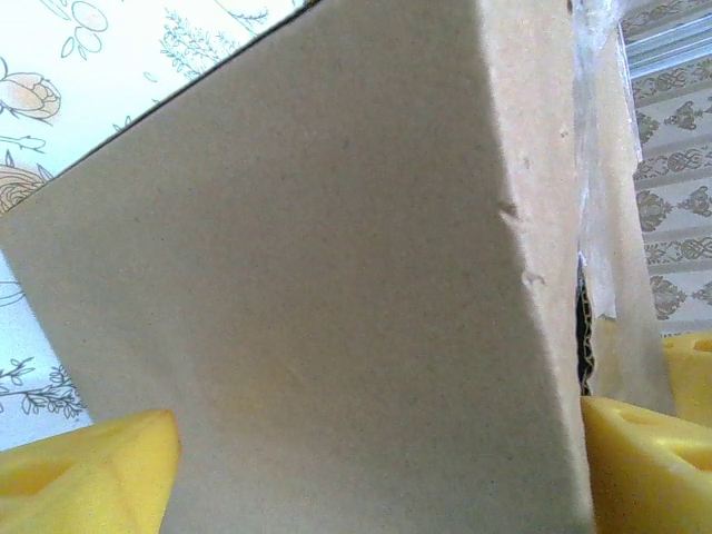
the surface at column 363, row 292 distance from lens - 7 cm
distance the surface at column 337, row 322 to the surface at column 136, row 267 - 6 cm
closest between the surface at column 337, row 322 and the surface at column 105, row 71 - the surface at column 337, row 322
